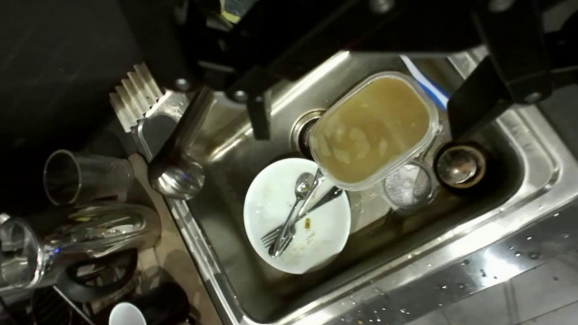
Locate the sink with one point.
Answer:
(225,289)

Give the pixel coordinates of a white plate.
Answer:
(266, 198)

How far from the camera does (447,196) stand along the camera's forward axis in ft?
1.433
